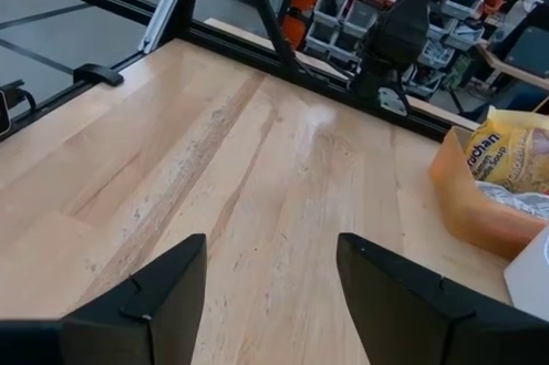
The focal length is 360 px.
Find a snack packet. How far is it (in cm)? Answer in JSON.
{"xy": [526, 148], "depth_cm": 42.5}
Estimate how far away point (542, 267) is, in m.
0.346
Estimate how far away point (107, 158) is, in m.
0.369
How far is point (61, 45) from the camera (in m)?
2.259
